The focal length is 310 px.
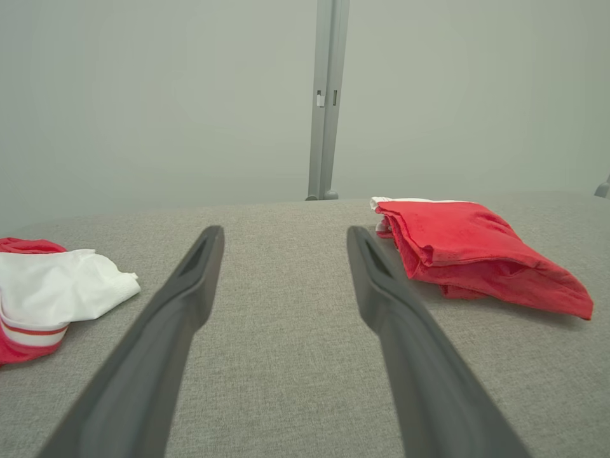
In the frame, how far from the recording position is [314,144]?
0.78m

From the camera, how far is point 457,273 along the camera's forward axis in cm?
28.2

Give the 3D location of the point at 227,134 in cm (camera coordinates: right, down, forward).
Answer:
(-18.3, -22.4, 71.4)

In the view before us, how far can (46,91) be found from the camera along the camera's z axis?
57.6 centimetres

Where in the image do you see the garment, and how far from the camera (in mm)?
(473, 254), 273 mm

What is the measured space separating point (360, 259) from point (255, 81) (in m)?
0.68

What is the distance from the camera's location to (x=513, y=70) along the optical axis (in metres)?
0.81

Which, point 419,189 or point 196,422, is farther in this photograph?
point 419,189

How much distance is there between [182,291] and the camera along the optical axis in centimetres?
7.7

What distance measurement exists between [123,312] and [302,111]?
60.8 centimetres

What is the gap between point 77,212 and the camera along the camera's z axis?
710mm

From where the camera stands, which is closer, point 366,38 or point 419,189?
point 366,38

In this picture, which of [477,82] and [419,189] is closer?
[477,82]

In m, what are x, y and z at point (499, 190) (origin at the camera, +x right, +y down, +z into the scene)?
(0.593, -0.119, 0.993)

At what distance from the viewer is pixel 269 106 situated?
70.7 cm

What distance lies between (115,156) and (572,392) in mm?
821

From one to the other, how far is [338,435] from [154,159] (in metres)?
0.69

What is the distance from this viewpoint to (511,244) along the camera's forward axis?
0.958 ft
